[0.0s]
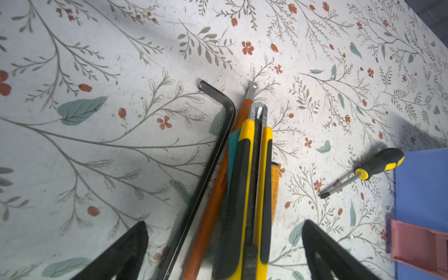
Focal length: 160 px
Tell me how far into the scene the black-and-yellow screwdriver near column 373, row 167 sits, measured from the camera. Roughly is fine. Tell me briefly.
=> Roughly 0.21 m.
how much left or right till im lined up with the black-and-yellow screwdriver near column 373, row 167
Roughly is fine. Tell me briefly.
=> Best guess: 0.20 m to the right.
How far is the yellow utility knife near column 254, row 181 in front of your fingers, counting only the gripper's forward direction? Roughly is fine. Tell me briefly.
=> Something like 0.04 m.
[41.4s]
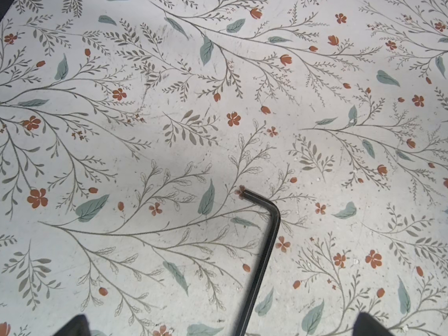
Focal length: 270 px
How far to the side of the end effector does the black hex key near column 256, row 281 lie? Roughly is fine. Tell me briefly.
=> Something like 0.03 m to the right.
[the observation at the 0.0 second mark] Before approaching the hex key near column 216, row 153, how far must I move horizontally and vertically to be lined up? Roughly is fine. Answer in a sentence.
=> Translate 0.01 m to the left and 0.01 m up.
